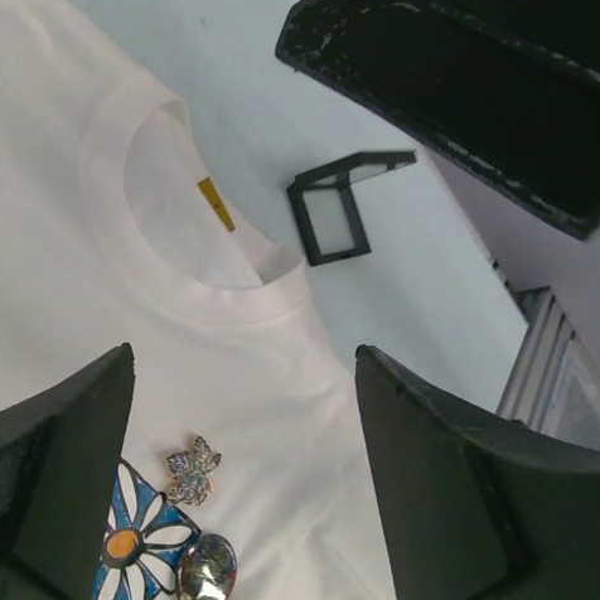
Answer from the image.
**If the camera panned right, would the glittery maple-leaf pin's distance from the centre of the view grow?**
Yes.

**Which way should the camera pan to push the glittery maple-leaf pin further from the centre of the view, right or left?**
Right.

